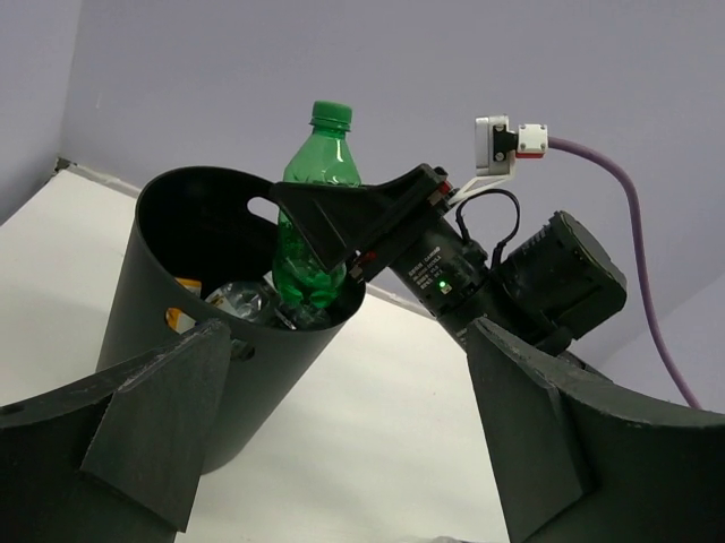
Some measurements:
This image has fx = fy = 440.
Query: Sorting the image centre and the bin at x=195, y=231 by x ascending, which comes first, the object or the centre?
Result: the object
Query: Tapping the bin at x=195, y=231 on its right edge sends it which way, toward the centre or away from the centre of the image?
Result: away from the centre
